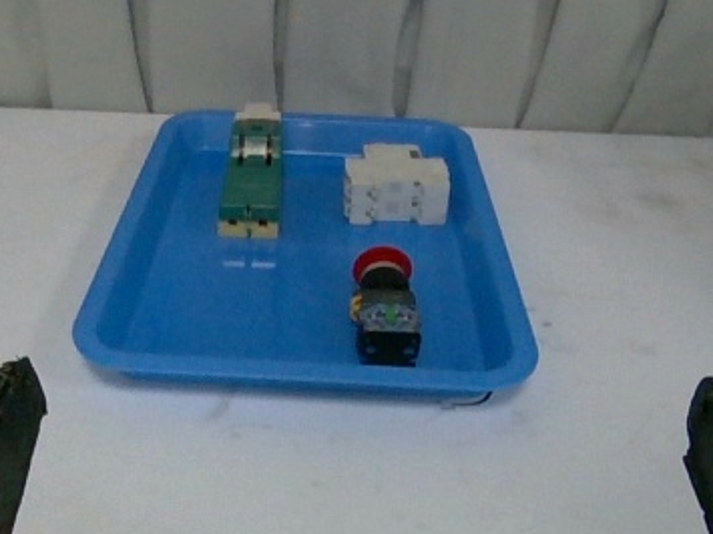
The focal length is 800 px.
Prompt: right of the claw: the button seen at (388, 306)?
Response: Yes

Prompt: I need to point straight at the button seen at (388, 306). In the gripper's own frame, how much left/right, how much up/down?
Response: 2.2 in right; 8.6 in down

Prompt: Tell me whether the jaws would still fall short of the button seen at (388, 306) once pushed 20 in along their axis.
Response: No

